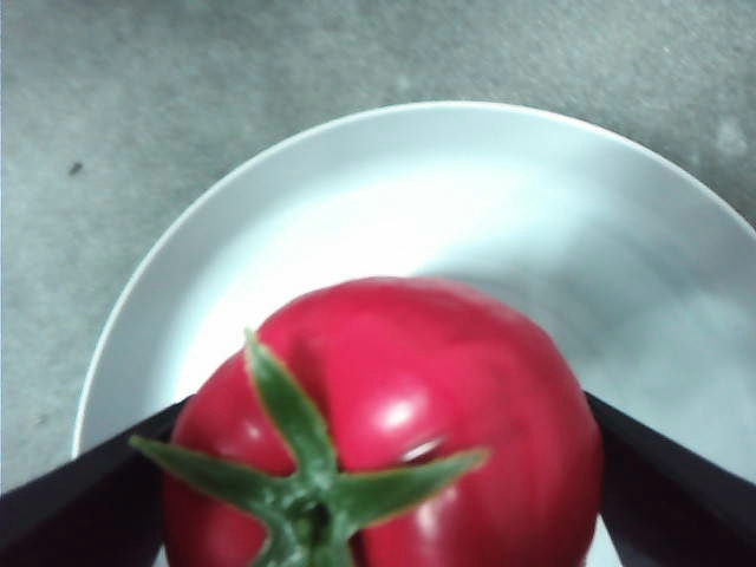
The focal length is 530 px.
Prompt: Could you tell me how far to the left or right the green calyx at pixel 310,478 is from the fingers, in cm? Tell me briefly.
Response: That's 1.2 centimeters left.

Prompt: Tell me the sideways distance I'd have to cover to line up with the red skin at pixel 402,414. (Unit: cm) Tell me briefly.
Response: For the red skin at pixel 402,414: 0.1 centimeters right.

